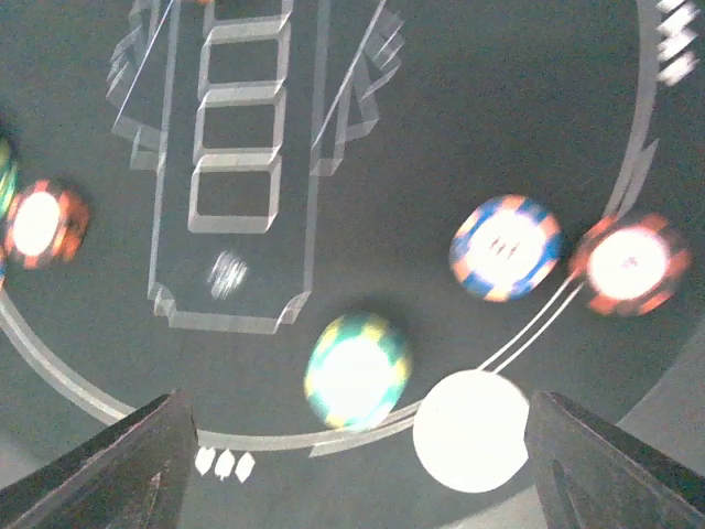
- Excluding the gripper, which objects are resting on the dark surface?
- Red, green and blue chips and a plain white disc are resting on the surface.
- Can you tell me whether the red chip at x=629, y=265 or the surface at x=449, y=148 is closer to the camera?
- The red chip at x=629, y=265
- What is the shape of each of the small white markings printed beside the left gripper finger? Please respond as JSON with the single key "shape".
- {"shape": "diamond"}
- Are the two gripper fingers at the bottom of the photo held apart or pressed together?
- The two gripper fingers are held apart.
